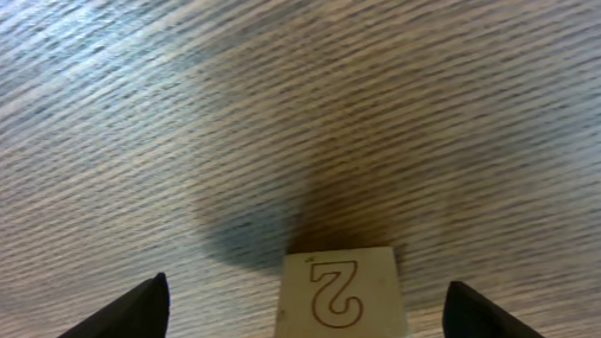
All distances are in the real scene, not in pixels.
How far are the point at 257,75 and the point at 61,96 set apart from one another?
4.7 centimetres

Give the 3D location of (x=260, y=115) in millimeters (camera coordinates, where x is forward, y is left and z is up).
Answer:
(90, 9, 13)

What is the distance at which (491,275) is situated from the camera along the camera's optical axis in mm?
112

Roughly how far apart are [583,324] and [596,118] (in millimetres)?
73

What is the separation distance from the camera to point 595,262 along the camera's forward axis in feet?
0.35

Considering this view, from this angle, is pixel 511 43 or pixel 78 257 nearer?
pixel 511 43

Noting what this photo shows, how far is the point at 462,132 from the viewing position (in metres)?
0.09

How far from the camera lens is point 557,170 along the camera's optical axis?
9.2 cm

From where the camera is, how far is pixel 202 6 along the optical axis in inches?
3.07

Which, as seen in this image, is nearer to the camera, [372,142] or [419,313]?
[372,142]

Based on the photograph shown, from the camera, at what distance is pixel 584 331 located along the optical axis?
0.12 metres

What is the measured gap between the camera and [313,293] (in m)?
0.10

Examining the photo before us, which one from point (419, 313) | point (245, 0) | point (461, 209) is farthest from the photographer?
point (419, 313)

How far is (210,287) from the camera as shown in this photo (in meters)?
0.12

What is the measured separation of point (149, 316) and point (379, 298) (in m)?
0.05

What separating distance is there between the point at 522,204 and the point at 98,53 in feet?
0.36

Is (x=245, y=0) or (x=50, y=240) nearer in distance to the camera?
(x=245, y=0)

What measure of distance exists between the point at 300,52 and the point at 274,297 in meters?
0.08

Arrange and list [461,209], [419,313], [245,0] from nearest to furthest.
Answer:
[245,0] < [461,209] < [419,313]

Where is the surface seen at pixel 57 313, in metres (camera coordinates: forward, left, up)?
(0.132, 0.083, -0.049)

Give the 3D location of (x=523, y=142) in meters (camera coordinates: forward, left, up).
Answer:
(0.089, -0.053, 0.006)

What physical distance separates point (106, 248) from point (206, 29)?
0.07m

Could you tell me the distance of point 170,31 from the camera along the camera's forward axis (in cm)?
8.1
